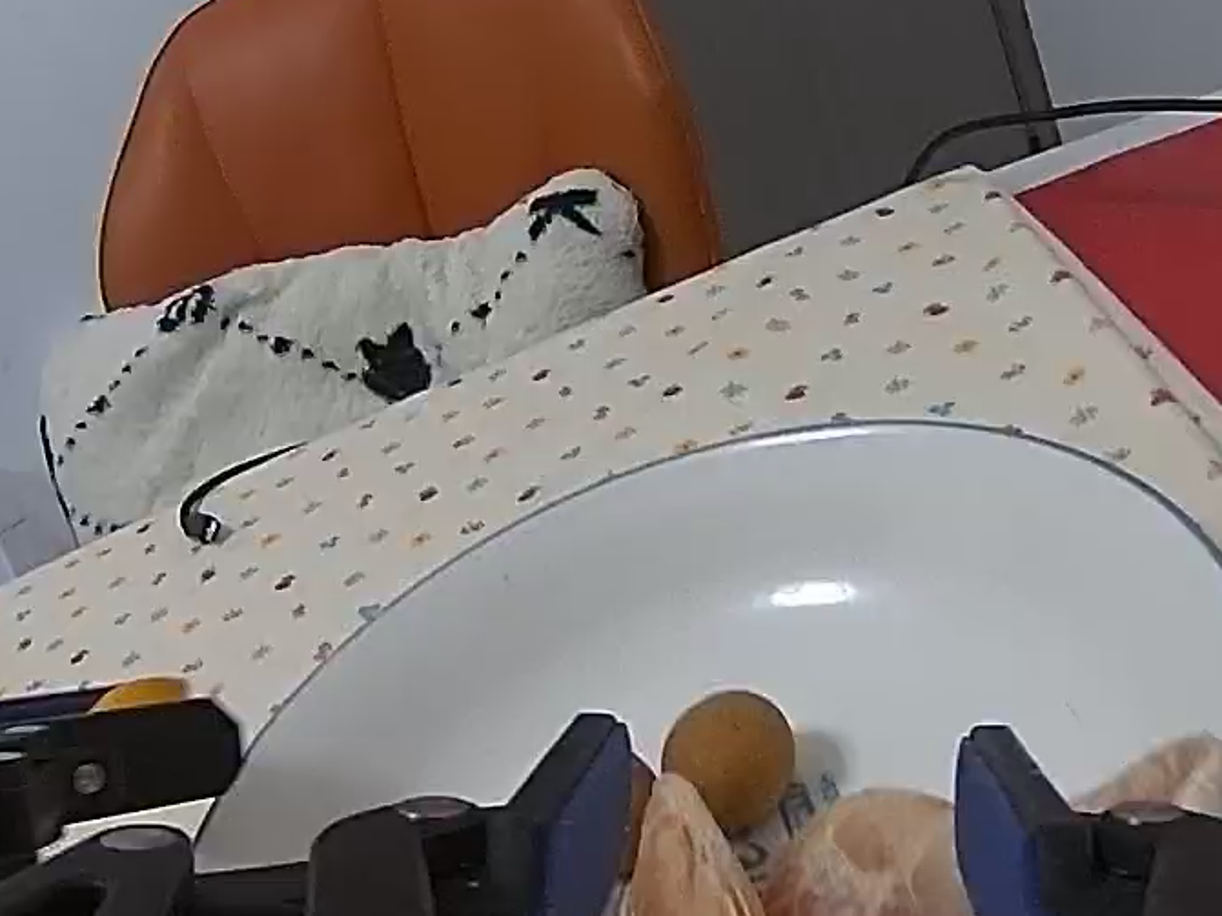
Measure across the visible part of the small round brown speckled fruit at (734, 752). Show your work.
True span ≈ 2.5 cm
Edges: (690, 708), (780, 798)
Apparent span = √((780 - 690)² + (798 - 708)²) = 127 px
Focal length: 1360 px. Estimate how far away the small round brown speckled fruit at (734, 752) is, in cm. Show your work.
Depth = focal length × true span / apparent span = 1360 × 2.5 / 127 = 26.8 cm
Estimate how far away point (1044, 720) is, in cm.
24.8
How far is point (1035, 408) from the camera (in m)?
0.368
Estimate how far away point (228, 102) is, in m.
0.932
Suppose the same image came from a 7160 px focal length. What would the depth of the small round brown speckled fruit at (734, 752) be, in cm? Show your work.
Depth = focal length × true span / apparent span = 7160 × 2.5 / 127 = 140.9 cm
